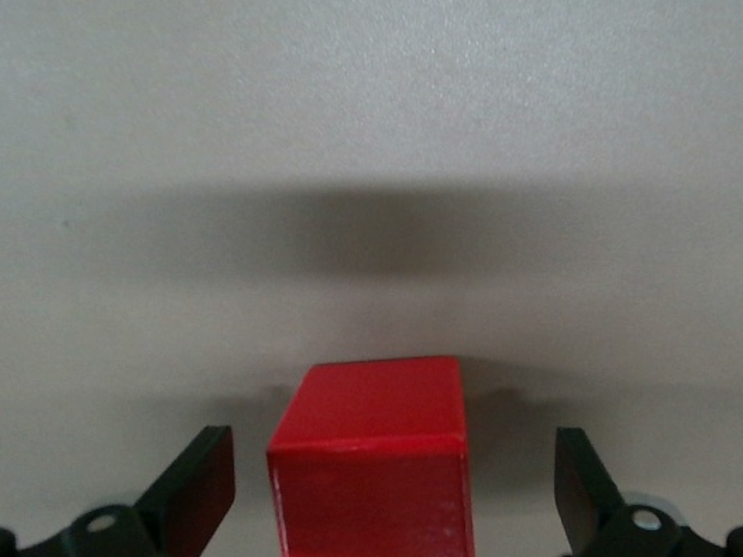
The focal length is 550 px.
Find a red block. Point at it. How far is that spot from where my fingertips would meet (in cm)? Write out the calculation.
Where the fingertips would meet: at (395, 439), depth ≈ 16.4 cm
Red block: at (367, 446), depth ≈ 12.8 cm
Ahead = object depth - fingertip depth = 12.8 - 16.4 = -3.6 cm
Right of the fingertips ≈ -0.4 cm
Down from the fingertips ≈ -1.2 cm
Distance = √(ahead² + right² + down²) = √((-3.6)² + (-0.4)² + (-1.2)²) = 3.8 cm
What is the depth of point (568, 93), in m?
0.156
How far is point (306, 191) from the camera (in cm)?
16.2
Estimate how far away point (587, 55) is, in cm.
15.4
